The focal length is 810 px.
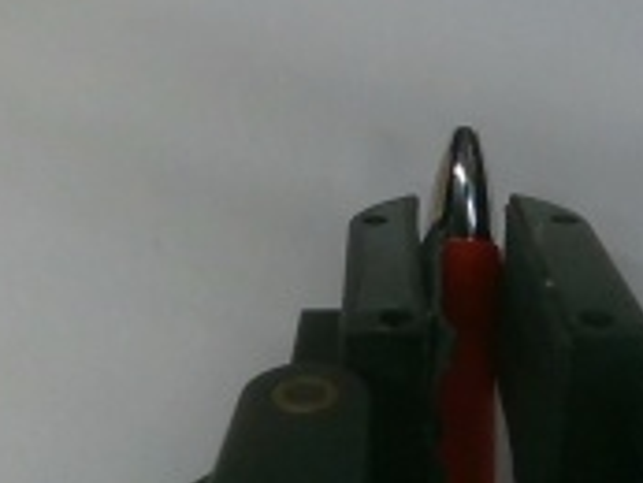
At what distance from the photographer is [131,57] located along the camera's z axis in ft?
0.525

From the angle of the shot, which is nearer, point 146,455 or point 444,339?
point 444,339

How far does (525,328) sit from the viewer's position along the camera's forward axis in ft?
0.282

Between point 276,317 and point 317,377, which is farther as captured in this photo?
point 276,317

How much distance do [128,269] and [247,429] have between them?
8.3cm

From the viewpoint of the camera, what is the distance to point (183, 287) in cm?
14.3

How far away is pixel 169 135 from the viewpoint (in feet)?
0.503

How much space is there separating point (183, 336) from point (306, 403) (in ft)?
0.237

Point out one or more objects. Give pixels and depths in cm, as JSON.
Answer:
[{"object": "red pen", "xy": [462, 339], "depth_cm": 9.6}]

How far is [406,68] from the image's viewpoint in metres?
0.155

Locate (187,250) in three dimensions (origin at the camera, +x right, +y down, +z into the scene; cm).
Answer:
(-2.3, 0.2, 14.6)

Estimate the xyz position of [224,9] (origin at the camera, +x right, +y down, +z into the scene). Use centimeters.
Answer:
(-1.9, -4.6, 16.2)

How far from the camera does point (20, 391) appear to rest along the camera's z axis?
140 mm

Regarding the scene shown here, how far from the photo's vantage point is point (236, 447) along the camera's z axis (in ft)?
0.214

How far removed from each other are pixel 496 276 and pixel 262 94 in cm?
7.4

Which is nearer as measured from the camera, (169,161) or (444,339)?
(444,339)

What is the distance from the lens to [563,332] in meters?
0.074

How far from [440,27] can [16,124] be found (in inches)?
3.28
